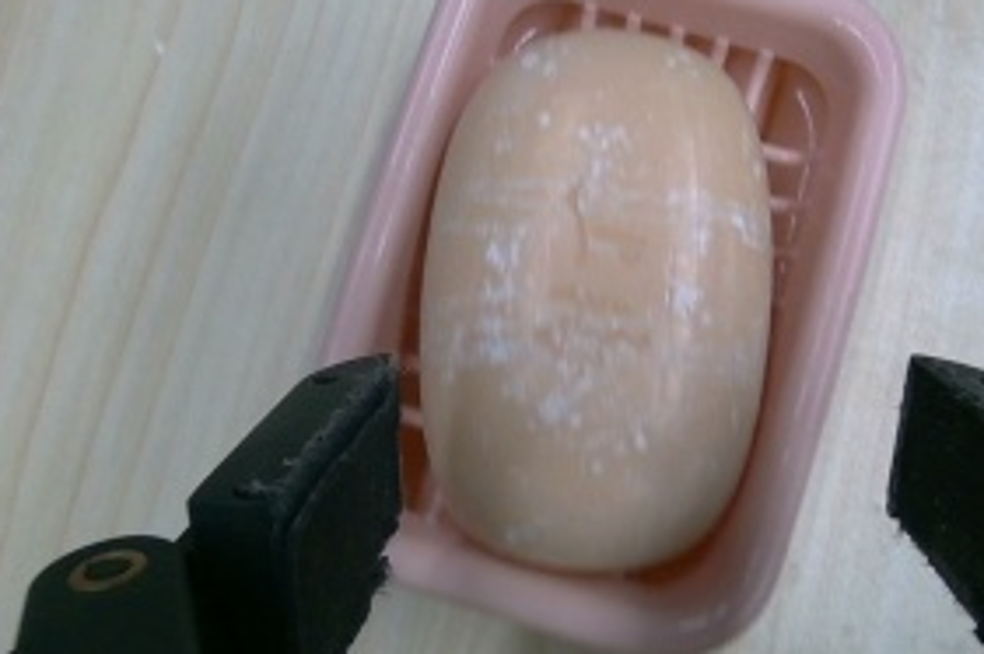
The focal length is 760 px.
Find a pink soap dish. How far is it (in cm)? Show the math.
Location: (800, 43)
Opposite edges: (369, 218), (841, 352)
Apparent size = sqrt((841 - 369)^2 + (352 - 218)^2) = 491 px
Real size ≈ 8.6 cm
Depth = focal length * real size / apparent size = 760 * 8.6 / 491 = 13.3 cm
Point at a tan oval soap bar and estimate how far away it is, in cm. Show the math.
Location: (600, 243)
Opposite edges: (595, 33), (595, 568)
Apparent size = 568 - 33 = 535 px
Real size ≈ 8.9 cm
Depth = focal length * real size / apparent size = 760 * 8.9 / 535 = 12.6 cm
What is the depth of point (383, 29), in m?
0.167
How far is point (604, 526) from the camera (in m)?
0.120
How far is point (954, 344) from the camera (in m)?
0.159
